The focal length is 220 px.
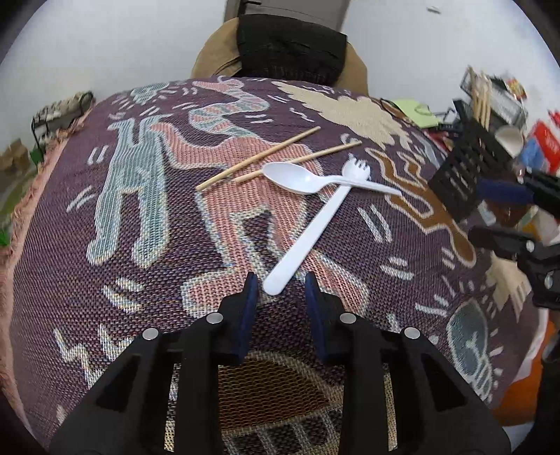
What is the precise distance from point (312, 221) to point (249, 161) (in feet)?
0.26

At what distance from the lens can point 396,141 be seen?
31.0cm

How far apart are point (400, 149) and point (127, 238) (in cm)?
37.0

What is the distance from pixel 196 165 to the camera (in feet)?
0.59

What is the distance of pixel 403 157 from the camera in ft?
0.91

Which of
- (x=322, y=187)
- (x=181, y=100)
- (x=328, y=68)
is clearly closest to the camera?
(x=322, y=187)

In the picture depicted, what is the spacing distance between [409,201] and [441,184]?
3.13 inches

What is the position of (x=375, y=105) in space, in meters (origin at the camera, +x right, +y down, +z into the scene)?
(0.231, -0.286, 0.425)

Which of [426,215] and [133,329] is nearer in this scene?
[133,329]

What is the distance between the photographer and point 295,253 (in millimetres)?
140

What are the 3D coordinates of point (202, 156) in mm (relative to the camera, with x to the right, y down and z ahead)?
(-74, -65, 190)

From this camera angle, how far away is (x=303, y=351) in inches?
4.16

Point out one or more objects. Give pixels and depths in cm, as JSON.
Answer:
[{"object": "white plastic spoon", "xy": [298, 177], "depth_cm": 17.8}, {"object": "white plastic fork", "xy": [308, 235], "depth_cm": 15.1}]

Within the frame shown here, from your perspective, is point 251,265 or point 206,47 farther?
point 206,47

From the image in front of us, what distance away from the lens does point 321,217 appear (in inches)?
6.43

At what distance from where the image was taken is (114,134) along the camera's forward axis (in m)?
0.20

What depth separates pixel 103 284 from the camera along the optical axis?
102 millimetres

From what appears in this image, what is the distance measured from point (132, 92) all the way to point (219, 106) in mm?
225
